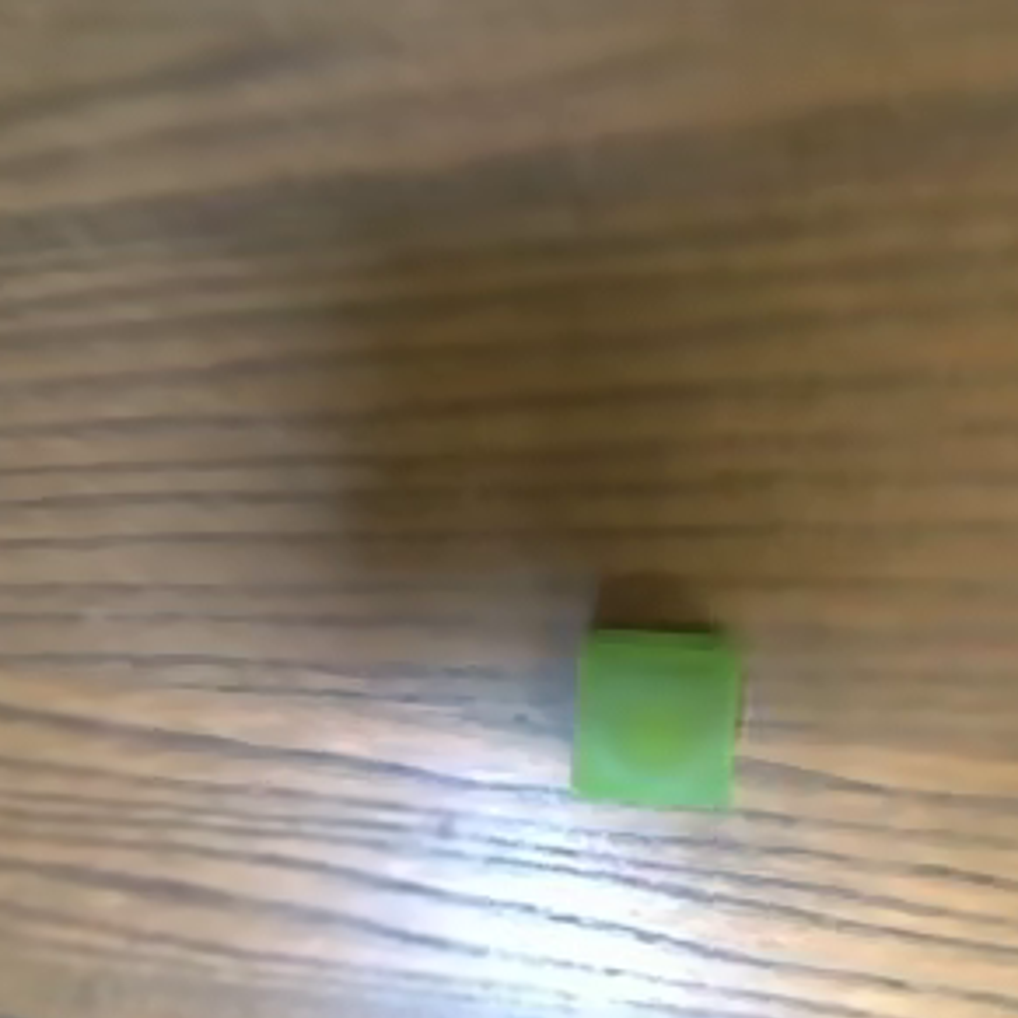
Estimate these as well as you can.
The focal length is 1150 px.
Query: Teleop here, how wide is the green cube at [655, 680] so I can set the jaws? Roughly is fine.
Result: 0.03 m.
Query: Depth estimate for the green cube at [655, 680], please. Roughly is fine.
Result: 0.20 m.
